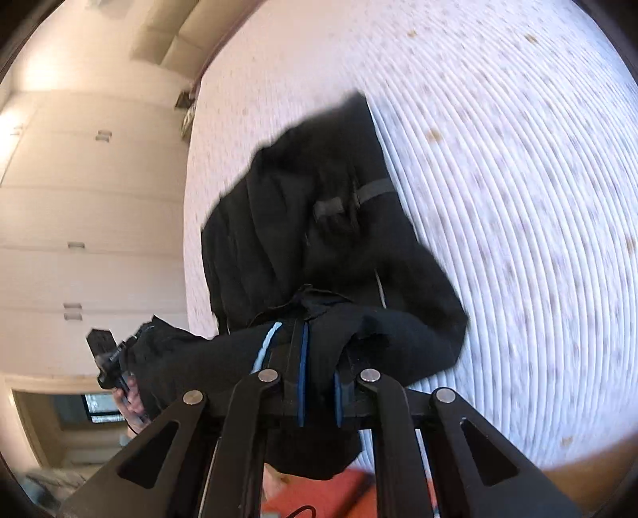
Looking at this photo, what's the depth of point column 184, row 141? Around 160.4 centimetres.
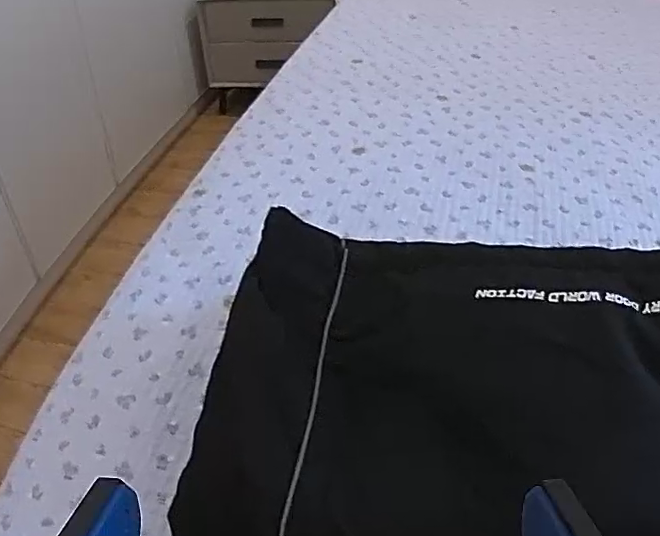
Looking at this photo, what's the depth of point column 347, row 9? Around 135.2 centimetres.
